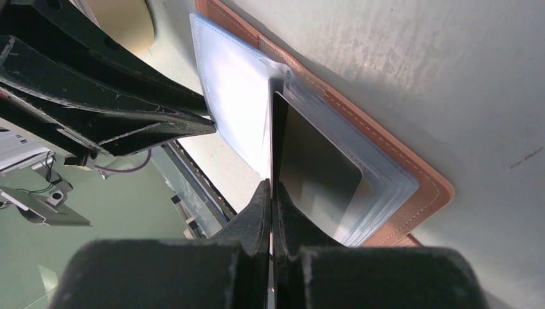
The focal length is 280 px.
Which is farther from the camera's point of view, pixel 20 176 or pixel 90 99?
pixel 20 176

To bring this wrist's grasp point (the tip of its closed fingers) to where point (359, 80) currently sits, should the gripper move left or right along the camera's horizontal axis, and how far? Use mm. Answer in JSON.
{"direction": "right", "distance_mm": 32}

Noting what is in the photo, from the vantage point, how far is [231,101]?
0.557 ft

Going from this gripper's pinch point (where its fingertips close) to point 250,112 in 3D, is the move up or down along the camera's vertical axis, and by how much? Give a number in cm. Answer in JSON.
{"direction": "up", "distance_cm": 4.1}

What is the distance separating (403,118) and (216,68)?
0.362 ft

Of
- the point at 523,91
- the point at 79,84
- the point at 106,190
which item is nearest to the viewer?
the point at 523,91

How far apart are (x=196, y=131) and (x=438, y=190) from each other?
6.52 inches

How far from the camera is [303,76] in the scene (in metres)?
0.118

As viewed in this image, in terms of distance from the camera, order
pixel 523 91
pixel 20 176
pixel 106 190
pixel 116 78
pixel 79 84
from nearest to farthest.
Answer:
pixel 523 91 → pixel 79 84 → pixel 116 78 → pixel 20 176 → pixel 106 190

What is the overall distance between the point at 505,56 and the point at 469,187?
0.041 meters

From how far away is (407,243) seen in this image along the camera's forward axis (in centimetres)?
12.3

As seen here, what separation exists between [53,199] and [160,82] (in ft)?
3.428

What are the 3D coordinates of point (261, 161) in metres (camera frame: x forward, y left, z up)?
(0.184, 0.009, -0.005)

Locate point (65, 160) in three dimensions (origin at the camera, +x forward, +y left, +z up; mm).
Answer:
(193, 147, -4)

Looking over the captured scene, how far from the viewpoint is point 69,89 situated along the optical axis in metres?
0.147

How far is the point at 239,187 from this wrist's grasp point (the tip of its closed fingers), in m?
0.151

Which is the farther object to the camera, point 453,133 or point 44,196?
point 44,196

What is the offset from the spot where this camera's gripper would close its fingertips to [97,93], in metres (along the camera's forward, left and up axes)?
(0.008, 0.100, 0.052)

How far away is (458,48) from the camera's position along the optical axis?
69 mm

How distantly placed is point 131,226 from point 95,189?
0.286 meters

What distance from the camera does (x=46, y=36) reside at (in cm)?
15.0

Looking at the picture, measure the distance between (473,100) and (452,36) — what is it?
0.058 ft

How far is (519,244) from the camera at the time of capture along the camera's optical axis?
0.083 metres

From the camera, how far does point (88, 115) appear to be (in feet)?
0.583

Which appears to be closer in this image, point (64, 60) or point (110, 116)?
point (64, 60)

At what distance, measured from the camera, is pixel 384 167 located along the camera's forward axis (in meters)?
0.099

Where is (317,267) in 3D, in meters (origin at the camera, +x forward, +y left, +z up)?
(0.031, -0.005, -0.013)
